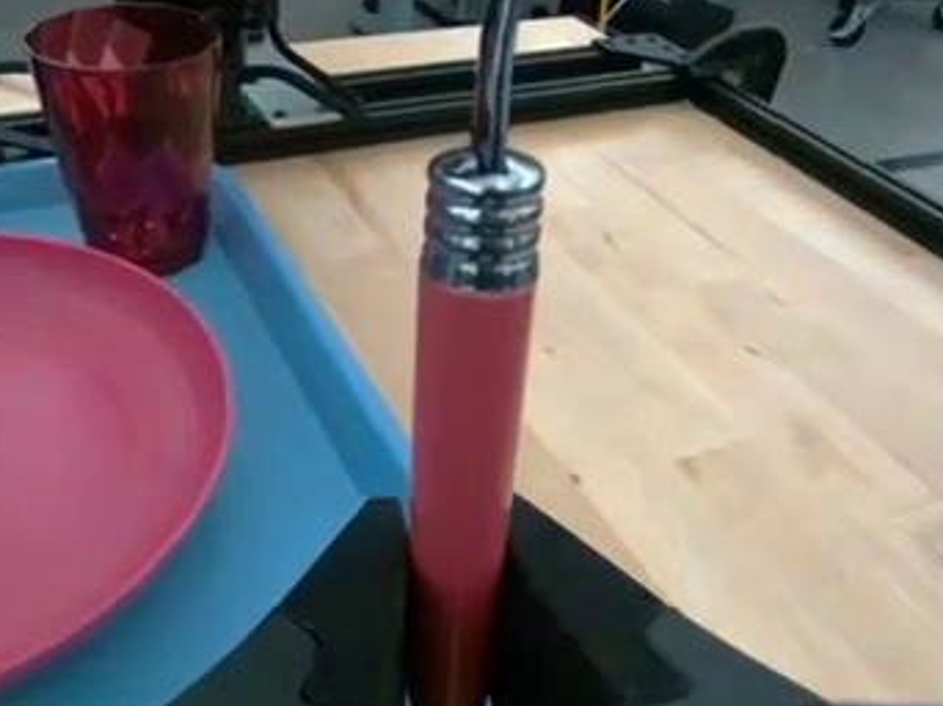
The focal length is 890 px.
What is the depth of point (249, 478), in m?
0.348
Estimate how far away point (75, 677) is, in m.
0.280
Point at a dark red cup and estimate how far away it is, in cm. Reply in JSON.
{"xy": [155, 100], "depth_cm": 39.1}
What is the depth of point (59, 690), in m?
0.276
